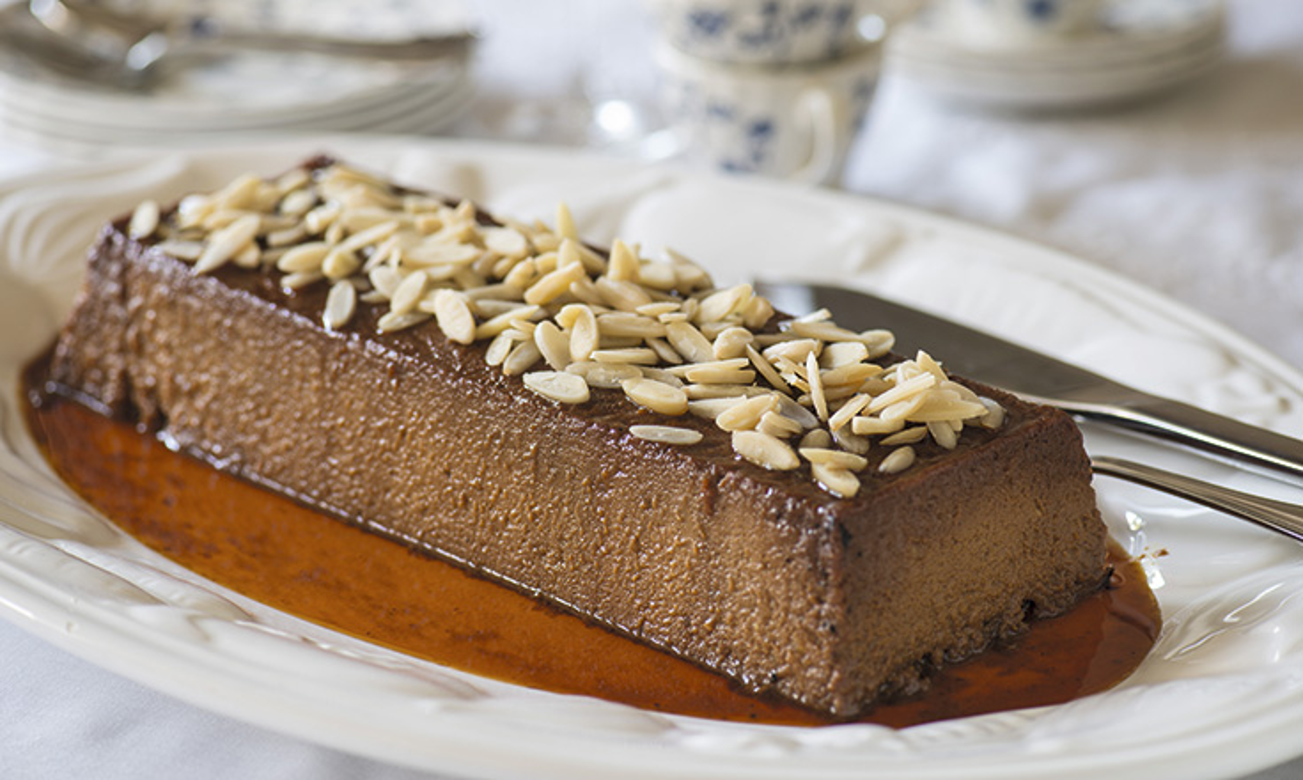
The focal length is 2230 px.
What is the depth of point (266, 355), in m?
0.492
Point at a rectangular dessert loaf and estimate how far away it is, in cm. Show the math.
Pixel: (591, 429)
Endpoints: (87, 273), (1094, 585)
Span in pixels = √((1094 - 87)² + (585 - 273)²) = 1054 px
Physical span ≈ 21.0 cm
Distance from the camera = focal length · physical span / span in pixels = 2230 · 21.0 / 1054 = 44.4 cm
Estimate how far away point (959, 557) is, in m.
0.418
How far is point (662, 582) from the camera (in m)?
0.431
